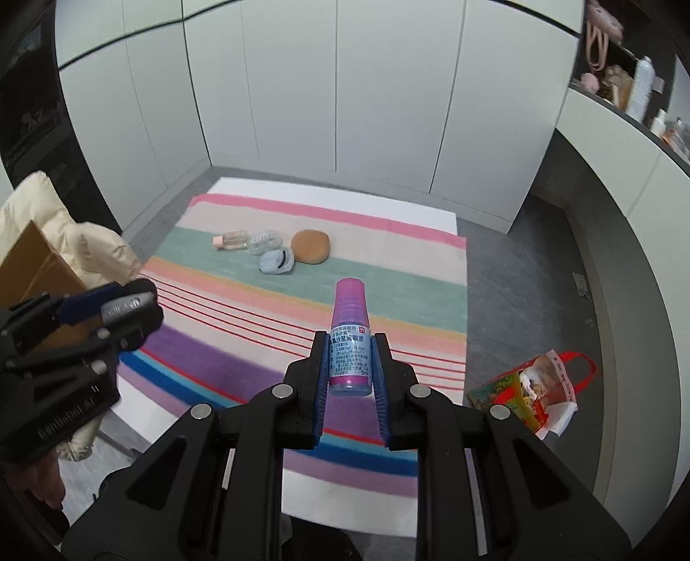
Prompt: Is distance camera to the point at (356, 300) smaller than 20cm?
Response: yes

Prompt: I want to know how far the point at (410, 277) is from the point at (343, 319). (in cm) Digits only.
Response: 29.5

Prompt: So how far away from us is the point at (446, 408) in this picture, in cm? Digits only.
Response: 6.5

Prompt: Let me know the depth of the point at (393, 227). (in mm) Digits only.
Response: 464

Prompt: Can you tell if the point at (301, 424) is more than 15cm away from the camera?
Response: no

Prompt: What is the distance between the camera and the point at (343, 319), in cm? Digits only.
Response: 11.8

